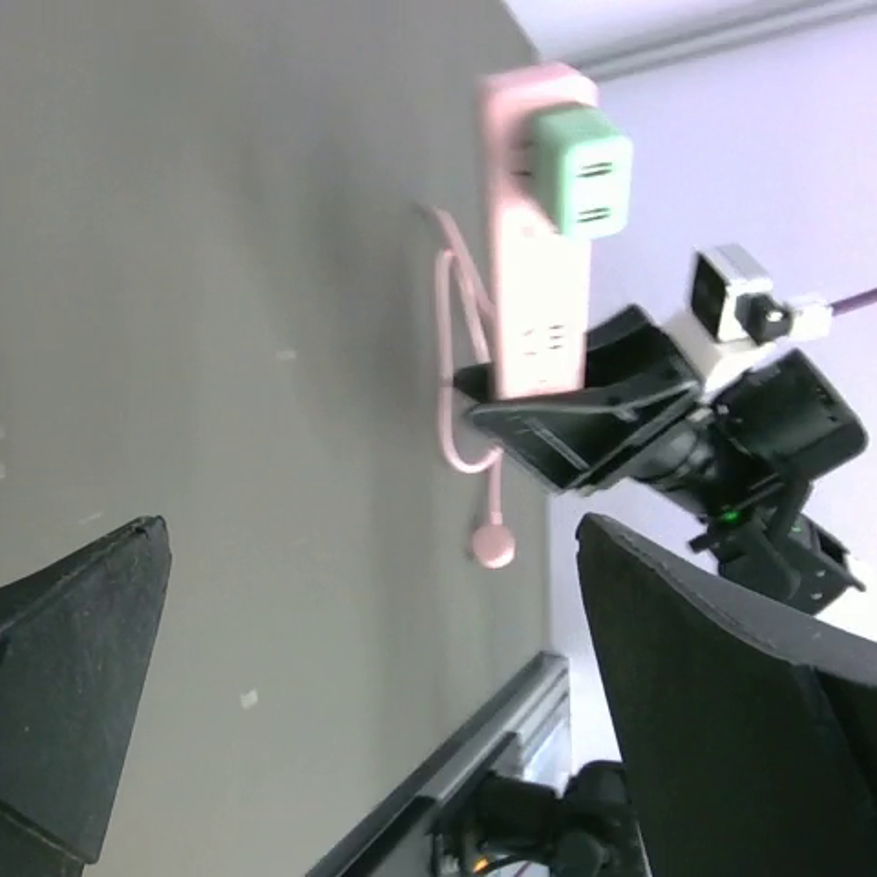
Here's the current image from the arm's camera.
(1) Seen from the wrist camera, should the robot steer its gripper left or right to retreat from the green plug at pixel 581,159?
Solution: left
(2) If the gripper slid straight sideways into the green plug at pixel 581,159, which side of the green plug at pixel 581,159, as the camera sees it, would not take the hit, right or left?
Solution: right
